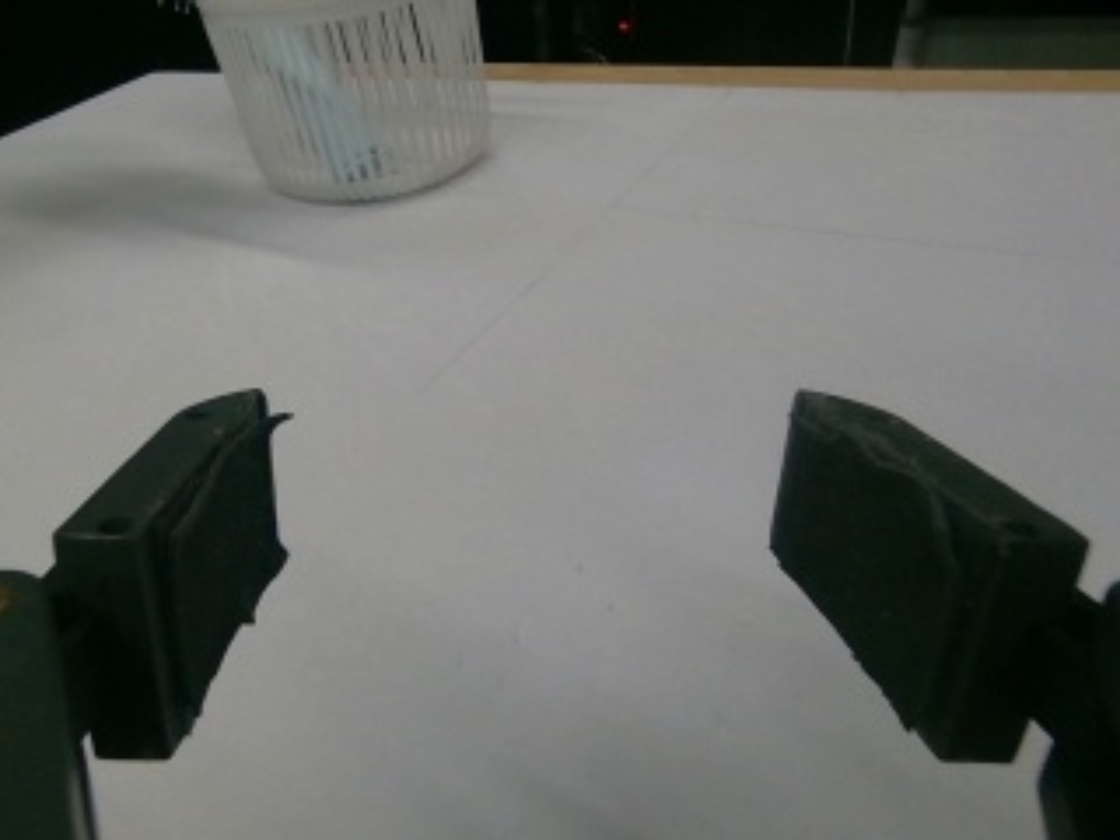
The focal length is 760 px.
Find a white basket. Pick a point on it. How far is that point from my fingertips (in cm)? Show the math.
Where the fingertips would meet: pixel (524, 464), depth ≈ 11.2 cm
White basket: pixel (355, 75), depth ≈ 32.3 cm
Forward = object depth - fingertip depth = 32.3 - 11.2 = 21.1 cm
Right of the fingertips ≈ -5.5 cm
Down from the fingertips ≈ -15.3 cm
Total distance = √(forward² + right² + down²) = √(21.1² + (-5.5)² + (-15.3)²) = 26.6 cm
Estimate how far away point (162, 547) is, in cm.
6.8
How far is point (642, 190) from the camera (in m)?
0.324
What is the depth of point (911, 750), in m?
0.135
